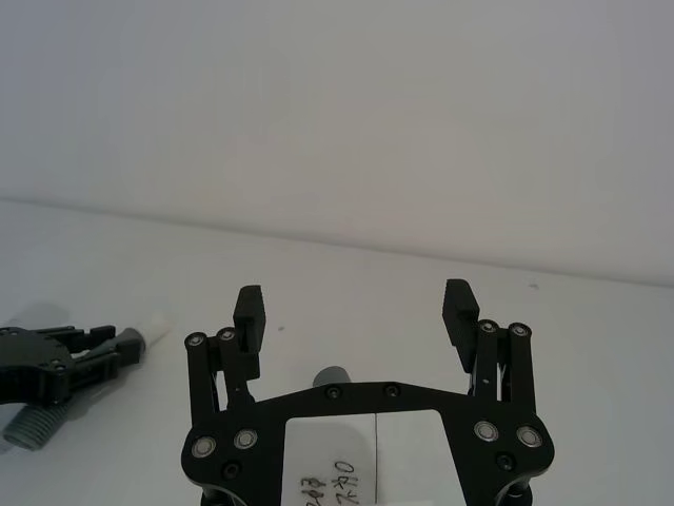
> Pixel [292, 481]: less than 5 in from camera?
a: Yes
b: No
a
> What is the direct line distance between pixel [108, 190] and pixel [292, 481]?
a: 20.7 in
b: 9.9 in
a
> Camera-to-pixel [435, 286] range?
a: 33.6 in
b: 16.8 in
b
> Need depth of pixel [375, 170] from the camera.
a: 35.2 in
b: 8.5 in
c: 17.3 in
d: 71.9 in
c
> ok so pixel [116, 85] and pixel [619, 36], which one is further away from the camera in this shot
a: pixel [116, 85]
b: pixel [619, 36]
a
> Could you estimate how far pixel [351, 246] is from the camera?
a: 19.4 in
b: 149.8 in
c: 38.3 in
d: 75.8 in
a
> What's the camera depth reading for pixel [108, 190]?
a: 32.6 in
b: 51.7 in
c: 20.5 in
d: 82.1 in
c
